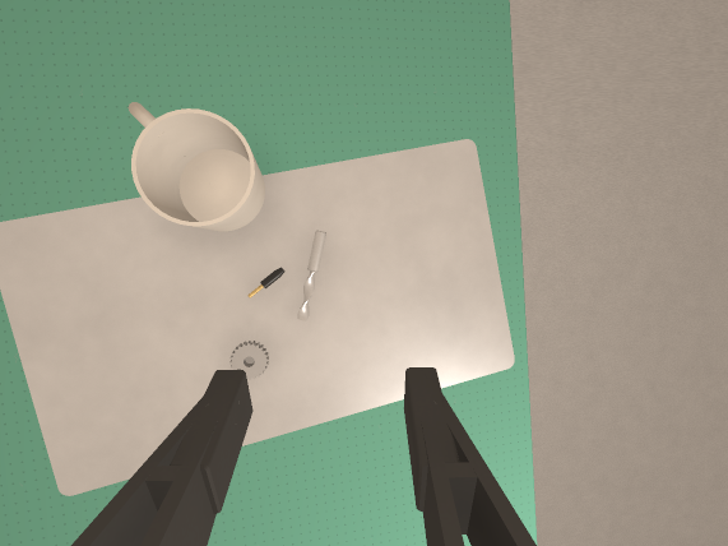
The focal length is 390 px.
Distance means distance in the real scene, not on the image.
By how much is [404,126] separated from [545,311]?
1059 millimetres

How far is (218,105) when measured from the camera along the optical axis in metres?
0.38

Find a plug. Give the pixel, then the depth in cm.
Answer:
(268, 281), 38.9 cm

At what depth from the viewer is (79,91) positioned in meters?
0.35

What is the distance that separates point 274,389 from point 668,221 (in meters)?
1.51

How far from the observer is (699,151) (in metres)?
1.34

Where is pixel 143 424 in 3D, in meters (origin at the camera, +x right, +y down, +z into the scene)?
(-0.219, 0.149, 0.386)

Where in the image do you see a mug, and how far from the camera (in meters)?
(196, 170), 0.374 meters

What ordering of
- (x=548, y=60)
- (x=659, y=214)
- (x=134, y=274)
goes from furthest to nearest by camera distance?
1. (x=659, y=214)
2. (x=548, y=60)
3. (x=134, y=274)

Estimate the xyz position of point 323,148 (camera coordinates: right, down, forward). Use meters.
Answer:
(-0.043, -0.130, 0.398)

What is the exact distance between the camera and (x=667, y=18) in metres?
1.28

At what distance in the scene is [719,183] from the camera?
136.3cm

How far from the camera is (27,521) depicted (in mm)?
374

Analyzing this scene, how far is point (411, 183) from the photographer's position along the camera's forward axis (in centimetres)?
41.8

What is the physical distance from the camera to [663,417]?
1387mm

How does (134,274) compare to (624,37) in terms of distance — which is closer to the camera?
(134,274)

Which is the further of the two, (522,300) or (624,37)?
(624,37)

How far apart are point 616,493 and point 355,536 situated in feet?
4.52

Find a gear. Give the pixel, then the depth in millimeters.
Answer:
[253, 352], 389 millimeters

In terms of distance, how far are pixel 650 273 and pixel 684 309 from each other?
0.19 metres
